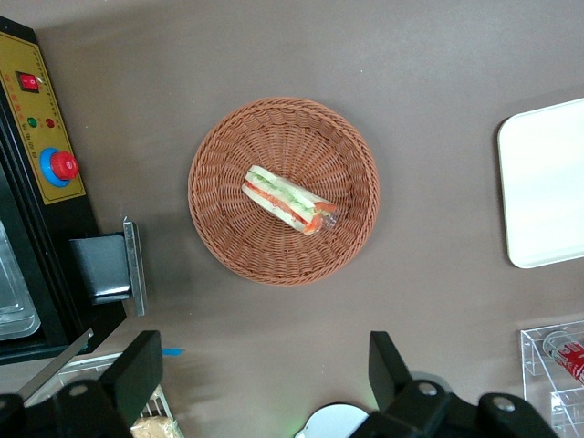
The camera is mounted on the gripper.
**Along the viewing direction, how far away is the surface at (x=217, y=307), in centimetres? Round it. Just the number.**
66

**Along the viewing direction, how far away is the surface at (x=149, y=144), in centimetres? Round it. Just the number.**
58

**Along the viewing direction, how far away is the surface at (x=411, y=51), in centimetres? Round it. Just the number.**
53

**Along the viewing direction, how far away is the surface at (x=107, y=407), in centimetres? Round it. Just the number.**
10

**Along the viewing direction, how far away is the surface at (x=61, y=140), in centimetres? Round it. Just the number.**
54

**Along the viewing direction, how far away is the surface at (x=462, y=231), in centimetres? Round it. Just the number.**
61

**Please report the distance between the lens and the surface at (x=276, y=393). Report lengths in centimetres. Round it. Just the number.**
71

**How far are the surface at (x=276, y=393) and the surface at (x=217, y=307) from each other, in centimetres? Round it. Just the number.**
22

